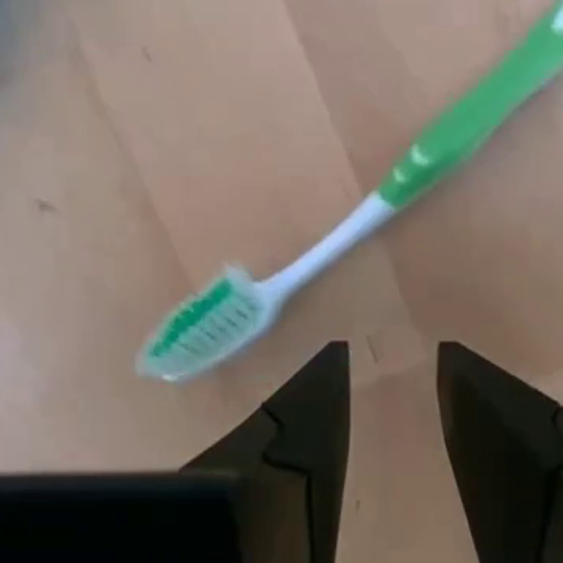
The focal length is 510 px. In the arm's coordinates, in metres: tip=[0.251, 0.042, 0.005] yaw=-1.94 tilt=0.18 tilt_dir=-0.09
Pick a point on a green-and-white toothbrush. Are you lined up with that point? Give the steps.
Green-and-white toothbrush: at (369, 211)
Where the gripper would land: (397, 340)
Offset right in the picture ~ -0.007 m
Offset up in the picture ~ 0.032 m
Picture right, in the arm's axes = (cos(yaw), sin(yaw)) = (cos(-1.94), sin(-1.94)) = (-0.361, -0.933)
Picture up, in the arm's axes = (-sin(yaw), cos(yaw)) = (0.933, -0.361)
Move = offset right * picture right + offset up * picture up = -0.007 * (-0.361, -0.933) + 0.032 * (0.933, -0.361) = (0.032, -0.005) m
Target = tip + move = (0.251, 0.042) + (0.032, -0.005) = (0.283, 0.037) m
Length of the move = sqrt(0.032**2 + (-0.005)**2) = 0.032 m
Lined up (within 0.02 m)? 0.032 >= 0.02, so no
